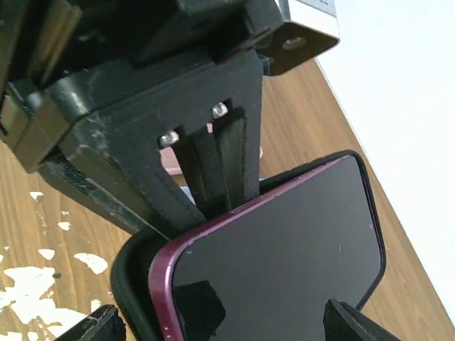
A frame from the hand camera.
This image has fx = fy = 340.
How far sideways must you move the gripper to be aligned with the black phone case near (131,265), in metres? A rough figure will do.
left: 0.03 metres
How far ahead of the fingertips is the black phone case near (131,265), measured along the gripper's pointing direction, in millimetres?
8 millimetres
